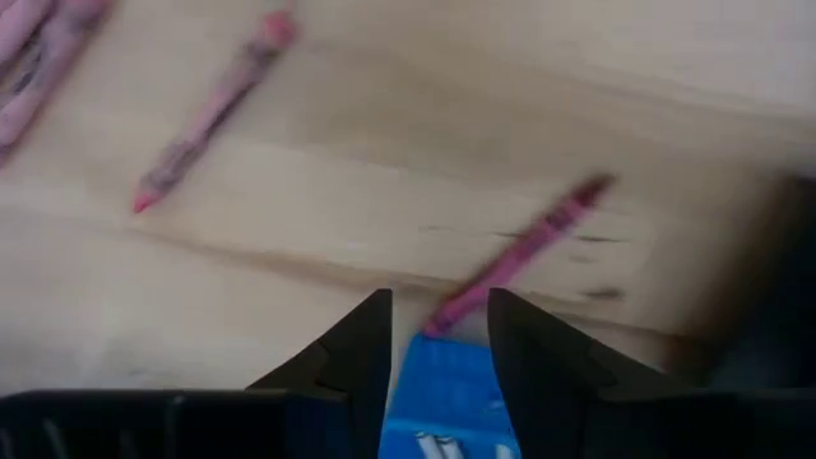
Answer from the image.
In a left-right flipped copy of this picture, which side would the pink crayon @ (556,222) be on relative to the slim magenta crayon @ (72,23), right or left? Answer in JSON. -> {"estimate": "left"}
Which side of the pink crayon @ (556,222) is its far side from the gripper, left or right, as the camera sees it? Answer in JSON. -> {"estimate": "right"}
